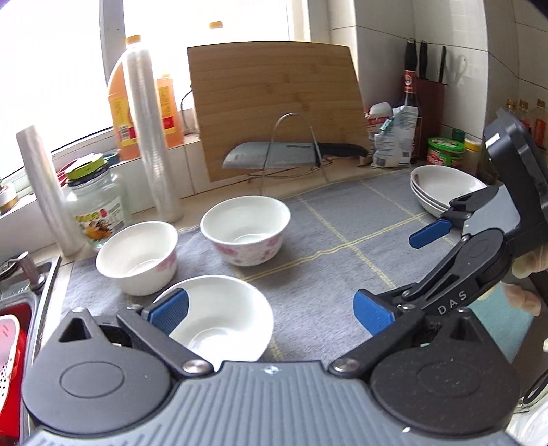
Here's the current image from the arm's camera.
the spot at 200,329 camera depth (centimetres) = 24.2
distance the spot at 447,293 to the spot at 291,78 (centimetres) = 45.3
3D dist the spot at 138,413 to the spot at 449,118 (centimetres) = 83.4
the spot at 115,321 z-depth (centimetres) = 8.2
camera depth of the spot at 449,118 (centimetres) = 56.9
